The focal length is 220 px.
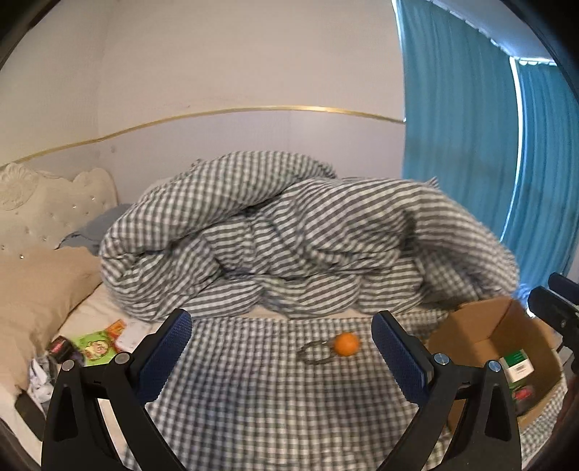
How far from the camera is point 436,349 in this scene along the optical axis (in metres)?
0.33

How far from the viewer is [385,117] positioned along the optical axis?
1.07 m

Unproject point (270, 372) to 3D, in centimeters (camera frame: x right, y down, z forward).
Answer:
(-2.2, 25.2, 40.7)

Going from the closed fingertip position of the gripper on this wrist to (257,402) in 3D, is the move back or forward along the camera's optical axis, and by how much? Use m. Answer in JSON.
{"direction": "forward", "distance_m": 0.208}

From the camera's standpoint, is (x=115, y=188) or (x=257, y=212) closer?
(x=257, y=212)

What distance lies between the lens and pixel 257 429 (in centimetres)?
28.9

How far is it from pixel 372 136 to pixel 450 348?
47.99 inches

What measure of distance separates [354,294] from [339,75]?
46.97 inches

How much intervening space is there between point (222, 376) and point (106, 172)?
5.093 feet

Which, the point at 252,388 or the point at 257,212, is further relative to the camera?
the point at 257,212

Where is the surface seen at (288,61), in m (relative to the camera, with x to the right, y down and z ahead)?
(0.044, -1.048, 0.931)

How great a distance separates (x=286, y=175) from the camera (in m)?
0.52

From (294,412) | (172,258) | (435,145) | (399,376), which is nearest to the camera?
(399,376)

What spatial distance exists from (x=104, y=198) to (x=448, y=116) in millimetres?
2466

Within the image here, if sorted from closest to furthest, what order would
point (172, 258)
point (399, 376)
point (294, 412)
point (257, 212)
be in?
1. point (399, 376)
2. point (294, 412)
3. point (172, 258)
4. point (257, 212)

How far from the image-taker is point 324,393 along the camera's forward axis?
356mm

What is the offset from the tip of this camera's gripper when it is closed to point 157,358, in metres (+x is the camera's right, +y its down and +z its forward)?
(-0.052, 0.011, -0.055)

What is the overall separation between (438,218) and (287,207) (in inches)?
13.56

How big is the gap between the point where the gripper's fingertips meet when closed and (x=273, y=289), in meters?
0.40

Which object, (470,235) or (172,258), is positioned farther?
(172,258)

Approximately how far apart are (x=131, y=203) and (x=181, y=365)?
1.37 m

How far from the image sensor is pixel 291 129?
3.716 ft

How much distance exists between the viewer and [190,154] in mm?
1184

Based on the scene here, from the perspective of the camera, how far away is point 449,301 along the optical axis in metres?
0.46

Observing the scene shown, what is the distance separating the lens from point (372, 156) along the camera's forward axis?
1.19 meters

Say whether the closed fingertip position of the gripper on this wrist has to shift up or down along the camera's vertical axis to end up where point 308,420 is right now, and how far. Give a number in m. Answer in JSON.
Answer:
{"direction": "down", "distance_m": 0.266}

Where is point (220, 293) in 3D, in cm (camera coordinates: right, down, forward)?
(-14.5, 10.8, 52.0)
